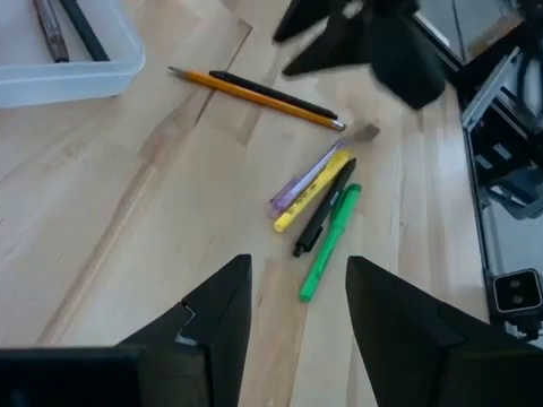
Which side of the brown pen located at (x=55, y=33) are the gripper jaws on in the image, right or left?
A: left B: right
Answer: B: right
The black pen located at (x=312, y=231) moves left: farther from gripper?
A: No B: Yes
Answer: A: No
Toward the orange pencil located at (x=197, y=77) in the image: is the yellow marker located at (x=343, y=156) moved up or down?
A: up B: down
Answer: A: up
